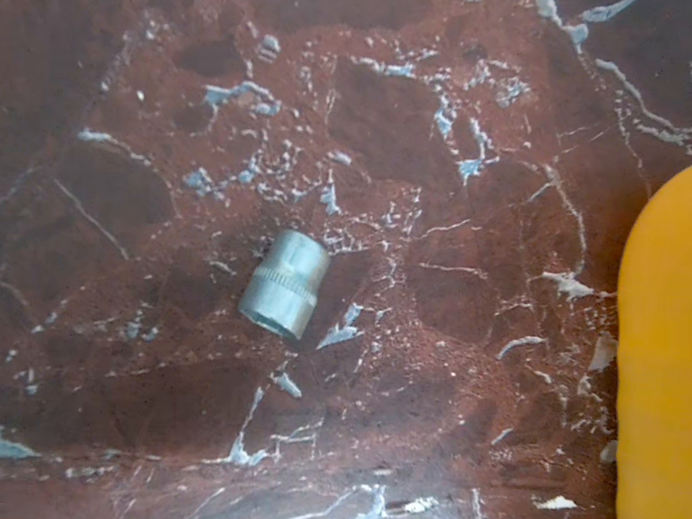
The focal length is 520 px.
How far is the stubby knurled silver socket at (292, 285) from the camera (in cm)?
13.0
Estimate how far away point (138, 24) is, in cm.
13.4
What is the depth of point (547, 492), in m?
0.170
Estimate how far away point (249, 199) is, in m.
0.143
